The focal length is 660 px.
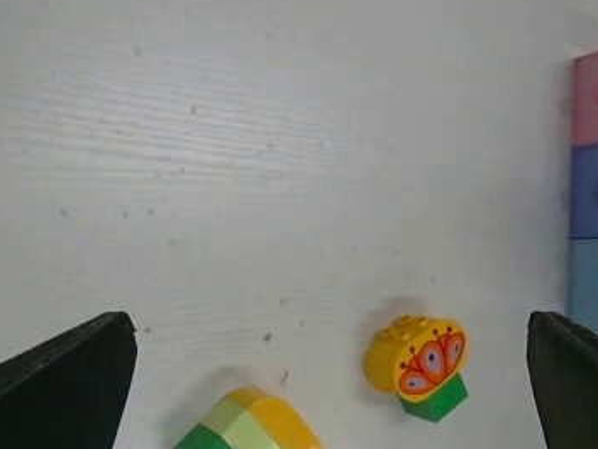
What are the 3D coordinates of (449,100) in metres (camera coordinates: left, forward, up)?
(-0.107, 0.464, 0.087)

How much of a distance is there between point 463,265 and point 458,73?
13.6 centimetres

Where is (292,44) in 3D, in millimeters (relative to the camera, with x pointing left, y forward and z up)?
(3, 406, 108)

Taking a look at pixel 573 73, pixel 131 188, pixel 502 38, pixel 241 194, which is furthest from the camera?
pixel 573 73

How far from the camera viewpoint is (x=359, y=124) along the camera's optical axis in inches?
16.79

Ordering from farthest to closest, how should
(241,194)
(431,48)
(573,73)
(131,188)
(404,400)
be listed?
(573,73) > (431,48) > (404,400) > (241,194) > (131,188)

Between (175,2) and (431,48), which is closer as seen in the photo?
(175,2)

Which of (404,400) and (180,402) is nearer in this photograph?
(180,402)

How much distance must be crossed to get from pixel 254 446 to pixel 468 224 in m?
0.222

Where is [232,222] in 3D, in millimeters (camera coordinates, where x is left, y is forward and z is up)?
(37, 383, 1)

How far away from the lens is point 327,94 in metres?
0.416

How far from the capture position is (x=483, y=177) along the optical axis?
1.566 ft

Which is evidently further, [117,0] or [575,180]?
[575,180]

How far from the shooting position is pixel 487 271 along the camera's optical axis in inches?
18.76

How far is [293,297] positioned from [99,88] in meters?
0.158

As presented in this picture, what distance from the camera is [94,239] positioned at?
346 mm

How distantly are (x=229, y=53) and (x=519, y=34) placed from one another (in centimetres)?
24.1

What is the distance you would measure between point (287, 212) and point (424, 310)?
0.123m

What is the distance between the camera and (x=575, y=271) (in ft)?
1.682

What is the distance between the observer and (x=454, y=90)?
1.533 feet

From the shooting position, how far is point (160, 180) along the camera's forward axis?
14.33 inches

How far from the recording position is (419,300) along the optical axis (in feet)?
1.460

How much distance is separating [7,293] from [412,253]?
24.6 cm
